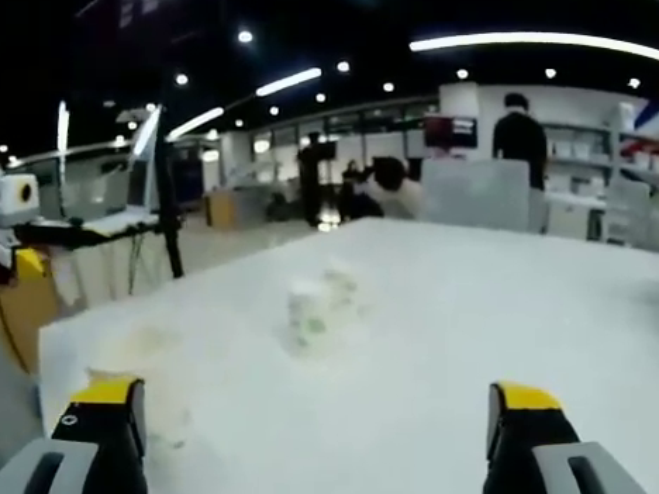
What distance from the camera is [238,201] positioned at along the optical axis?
16.954ft

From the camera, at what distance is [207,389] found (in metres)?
0.27

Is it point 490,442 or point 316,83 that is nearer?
point 490,442

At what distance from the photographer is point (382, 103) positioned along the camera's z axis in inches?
207.89

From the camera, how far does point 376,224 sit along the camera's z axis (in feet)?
3.77

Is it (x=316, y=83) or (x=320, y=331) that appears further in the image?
(x=316, y=83)

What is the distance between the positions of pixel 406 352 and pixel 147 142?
65.4 centimetres

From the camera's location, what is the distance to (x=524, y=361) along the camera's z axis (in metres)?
0.28

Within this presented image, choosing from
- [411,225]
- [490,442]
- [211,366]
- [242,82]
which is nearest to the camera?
[490,442]

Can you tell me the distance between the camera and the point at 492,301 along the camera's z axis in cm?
43.4

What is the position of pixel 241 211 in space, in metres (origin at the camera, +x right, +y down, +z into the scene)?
(-1.591, -0.646, 5.229)

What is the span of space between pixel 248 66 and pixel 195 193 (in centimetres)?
269.1

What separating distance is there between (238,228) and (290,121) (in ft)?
7.84

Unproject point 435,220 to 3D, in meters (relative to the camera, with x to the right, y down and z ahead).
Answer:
(0.416, -0.105, 1.113)

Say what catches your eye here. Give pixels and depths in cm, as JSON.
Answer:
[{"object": "single cup", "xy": [307, 315], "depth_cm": 31.8}]

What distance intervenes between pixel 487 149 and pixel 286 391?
204.96 inches

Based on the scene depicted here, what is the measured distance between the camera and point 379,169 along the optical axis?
1943 mm

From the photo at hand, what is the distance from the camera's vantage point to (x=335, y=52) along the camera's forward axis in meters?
3.78
